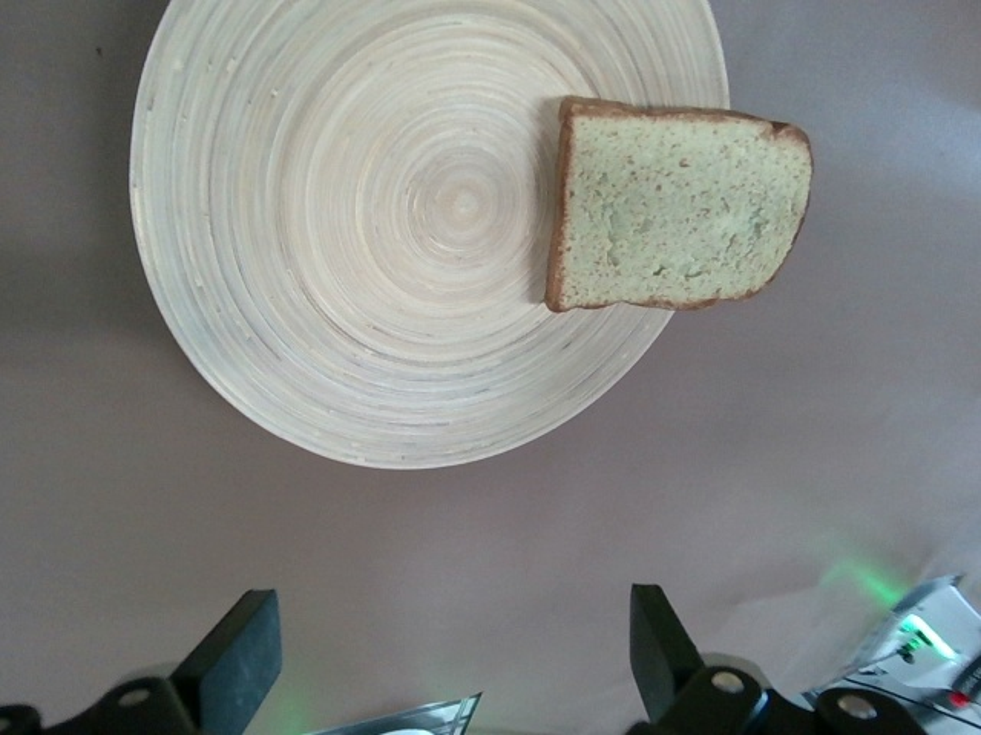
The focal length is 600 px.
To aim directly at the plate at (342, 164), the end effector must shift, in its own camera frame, up.
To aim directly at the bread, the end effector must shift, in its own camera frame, up.
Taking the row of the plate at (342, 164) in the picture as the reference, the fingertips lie below it.
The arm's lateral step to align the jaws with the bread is 4.4 inches right.
